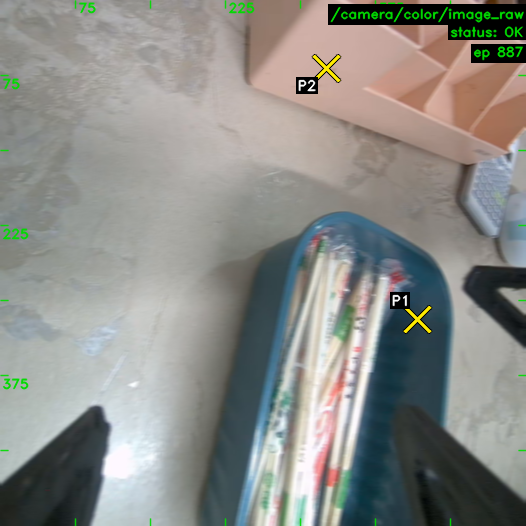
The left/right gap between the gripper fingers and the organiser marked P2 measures 0.047 m right.
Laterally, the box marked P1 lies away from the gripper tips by 0.133 m right.
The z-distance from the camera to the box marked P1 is 0.247 m.
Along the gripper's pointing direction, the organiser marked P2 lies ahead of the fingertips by 0.177 m.
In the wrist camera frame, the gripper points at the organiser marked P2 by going up.
